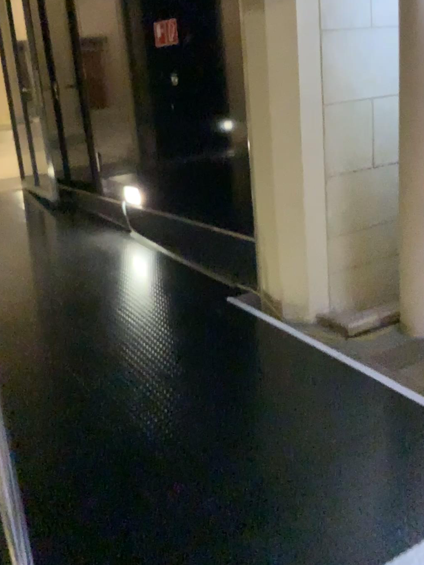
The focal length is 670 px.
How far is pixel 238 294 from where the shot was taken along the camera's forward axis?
4204 mm

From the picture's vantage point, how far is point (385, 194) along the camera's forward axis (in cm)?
408

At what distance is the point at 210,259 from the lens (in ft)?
14.2

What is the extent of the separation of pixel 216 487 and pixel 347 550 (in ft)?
1.71

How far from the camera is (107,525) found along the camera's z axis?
2254mm

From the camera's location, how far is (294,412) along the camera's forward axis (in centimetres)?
283

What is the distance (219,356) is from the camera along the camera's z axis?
11.0 ft

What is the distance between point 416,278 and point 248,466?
5.13 feet

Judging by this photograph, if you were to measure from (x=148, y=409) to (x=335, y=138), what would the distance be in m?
1.89

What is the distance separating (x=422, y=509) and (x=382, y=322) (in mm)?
1788

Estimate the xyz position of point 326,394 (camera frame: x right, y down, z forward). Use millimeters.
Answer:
(503, 491, 2960)

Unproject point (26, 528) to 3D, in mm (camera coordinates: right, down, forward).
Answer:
(-534, 707, 1963)

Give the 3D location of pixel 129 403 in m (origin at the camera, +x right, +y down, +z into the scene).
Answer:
(-0.36, 0.53, 2.97)

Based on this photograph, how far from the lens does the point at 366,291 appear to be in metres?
4.14

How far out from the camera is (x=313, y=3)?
348cm

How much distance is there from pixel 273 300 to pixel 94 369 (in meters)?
1.24

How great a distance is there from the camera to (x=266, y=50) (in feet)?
11.5

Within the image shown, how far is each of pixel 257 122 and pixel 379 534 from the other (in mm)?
2294
